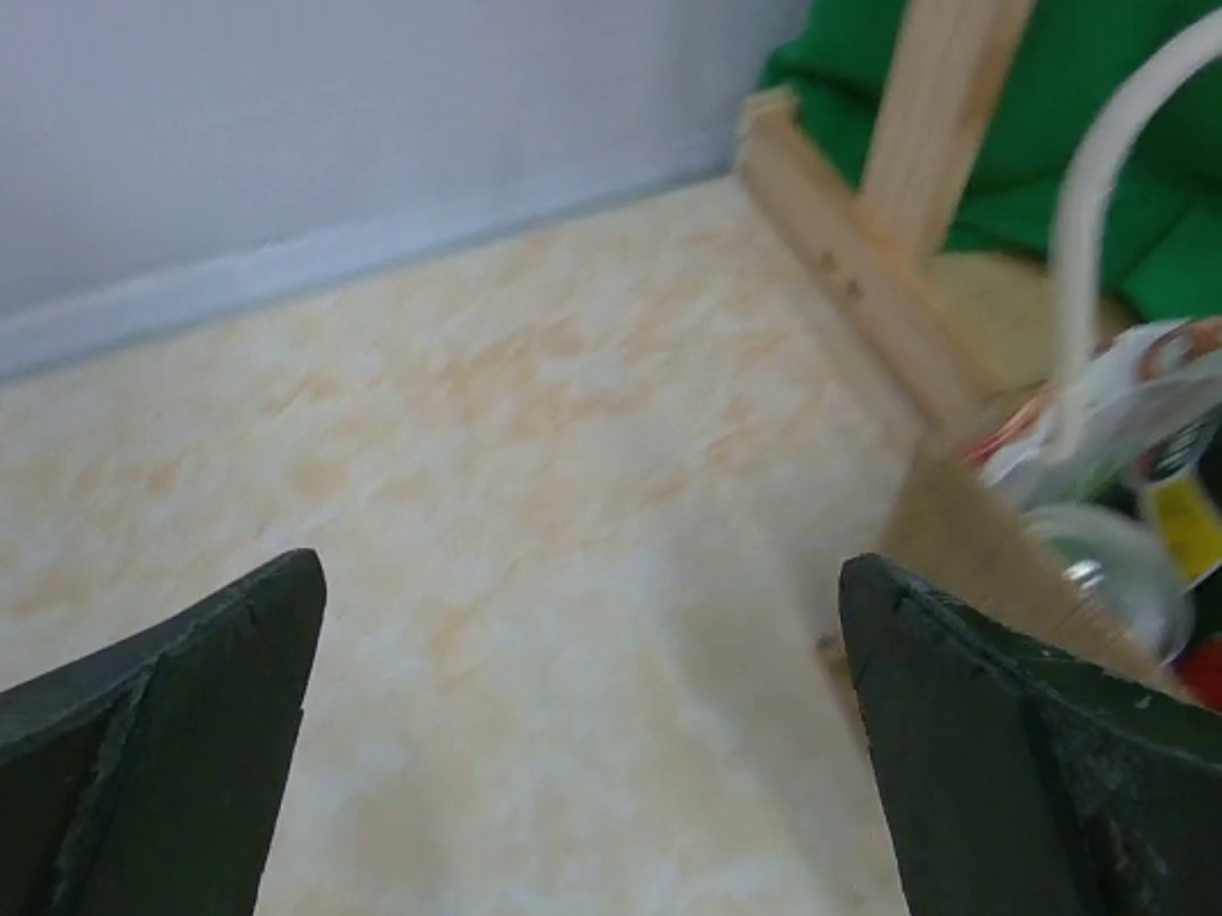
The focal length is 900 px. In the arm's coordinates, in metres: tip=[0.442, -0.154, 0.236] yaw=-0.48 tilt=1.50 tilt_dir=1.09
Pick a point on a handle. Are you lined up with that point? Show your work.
Handle: pixel (1113, 163)
Where the gripper would land if lowered straight down: (621, 867)
Error right in the picture ≈ 0.127 m
Error up in the picture ≈ 0.110 m
Picture right, in the arm's axes = (cos(yaw), sin(yaw)) = (cos(-0.48), sin(-0.48)) = (0.887, -0.462)
Picture up, in the arm's axes = (-sin(yaw), cos(yaw)) = (0.462, 0.887)
Move = error right × picture right + error up × picture up = 0.127 × (0.887, -0.462) + 0.110 × (0.462, 0.887) = (0.163, 0.039) m
Target = tip + move = (0.442, -0.154) + (0.163, 0.039) = (0.605, -0.115) m
Distance to move = √(0.163² + 0.039²) = 0.168 m
Lined up (within 0.02 m)? 0.168 ≥ 0.02, so no
